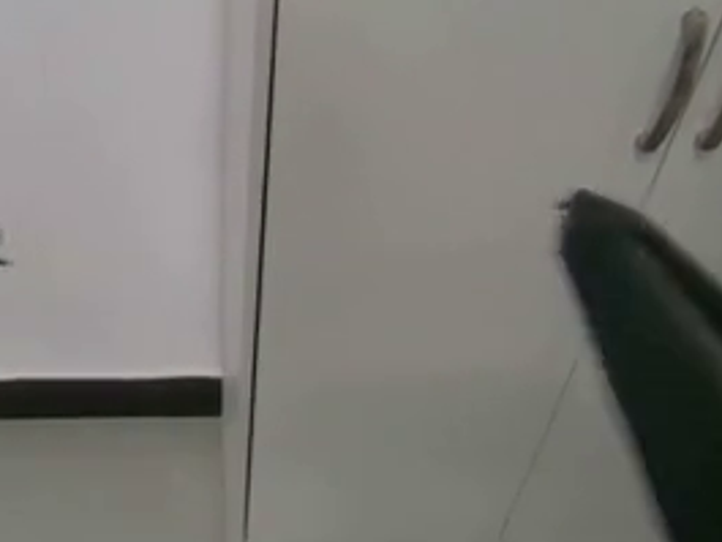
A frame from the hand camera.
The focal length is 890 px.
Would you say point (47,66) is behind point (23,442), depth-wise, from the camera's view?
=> no
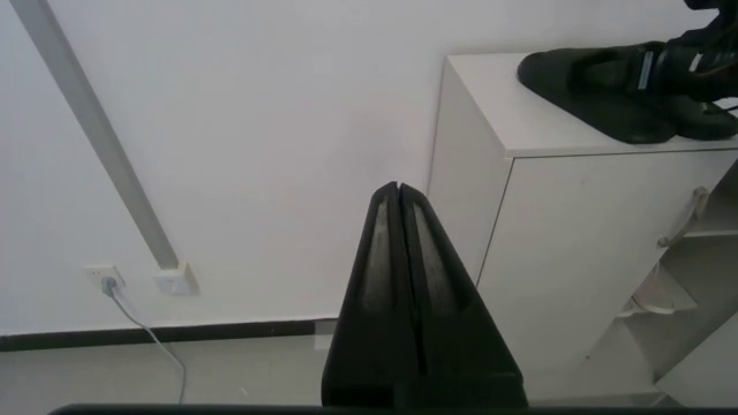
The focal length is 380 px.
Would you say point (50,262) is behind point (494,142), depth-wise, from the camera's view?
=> yes
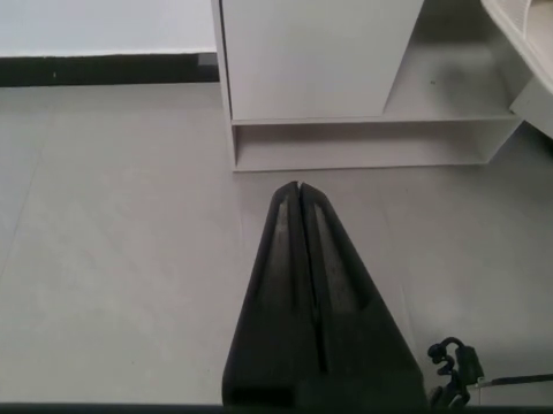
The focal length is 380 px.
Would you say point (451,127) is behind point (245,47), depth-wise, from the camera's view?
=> yes
